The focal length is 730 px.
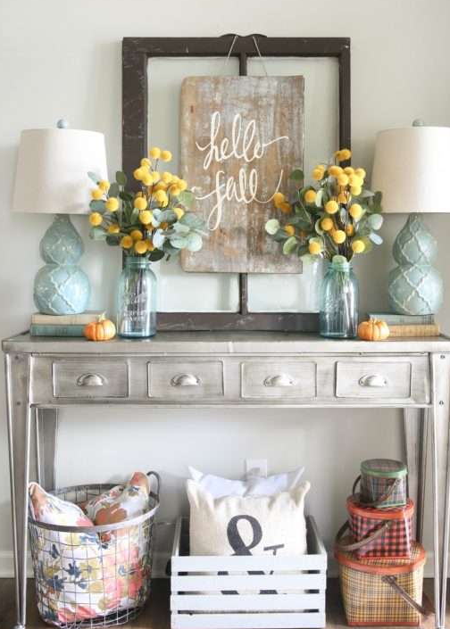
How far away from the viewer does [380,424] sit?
277cm

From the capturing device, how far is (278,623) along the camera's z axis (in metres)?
2.41

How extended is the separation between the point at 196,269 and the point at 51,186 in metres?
0.59

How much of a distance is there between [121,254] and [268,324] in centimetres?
60

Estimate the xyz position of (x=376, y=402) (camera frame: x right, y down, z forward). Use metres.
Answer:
(0.49, 0.29, 2.35)

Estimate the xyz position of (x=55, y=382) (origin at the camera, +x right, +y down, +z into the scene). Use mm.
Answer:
(-547, 219, 2366)

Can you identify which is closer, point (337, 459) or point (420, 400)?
point (420, 400)

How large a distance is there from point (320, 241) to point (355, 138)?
472 mm

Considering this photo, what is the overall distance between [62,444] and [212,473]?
22.8 inches

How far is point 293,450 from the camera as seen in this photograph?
2.78m

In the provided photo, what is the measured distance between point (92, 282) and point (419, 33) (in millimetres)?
1502

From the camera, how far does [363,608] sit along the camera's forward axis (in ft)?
8.00

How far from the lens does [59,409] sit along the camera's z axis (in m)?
2.76

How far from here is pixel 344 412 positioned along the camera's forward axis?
2.76 metres

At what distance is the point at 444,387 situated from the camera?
235 cm

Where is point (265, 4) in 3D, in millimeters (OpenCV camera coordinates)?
(147, -1117, 2643)

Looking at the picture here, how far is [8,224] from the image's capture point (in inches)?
107

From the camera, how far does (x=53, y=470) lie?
2.74 meters

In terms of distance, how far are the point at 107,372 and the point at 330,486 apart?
101 centimetres
